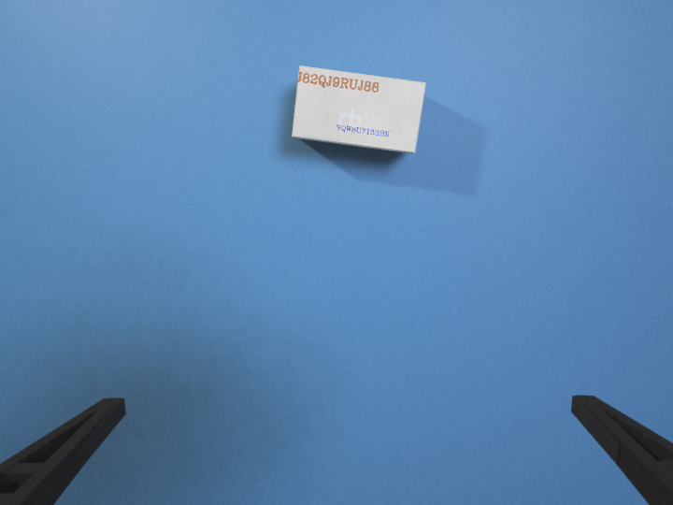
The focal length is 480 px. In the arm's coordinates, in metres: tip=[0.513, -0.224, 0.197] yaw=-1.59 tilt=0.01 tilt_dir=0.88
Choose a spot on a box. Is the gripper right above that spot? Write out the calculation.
Box: at (358, 109)
Spot straight below the gripper: (348, 228)
Offset right in the picture ≈ 0.007 m
Offset up in the picture ≈ 0.083 m
Picture right, in the arm's axes = (cos(yaw), sin(yaw)) = (cos(-1.59), sin(-1.59)) = (-0.019, -1.000)
Picture up, in the arm's axes = (-sin(yaw), cos(yaw)) = (1.000, -0.019)
Move = offset right × picture right + offset up × picture up = 0.007 × (-0.019, -1.000) + 0.083 × (1.000, -0.019) = (0.083, -0.009) m
Goal = tip + move = (0.513, -0.224) + (0.083, -0.009) = (0.596, -0.233) m
Length of the move = √(0.083² + (-0.009)²) = 0.083 m
Lined up (within 0.02 m)? 0.083 ≥ 0.02, so no
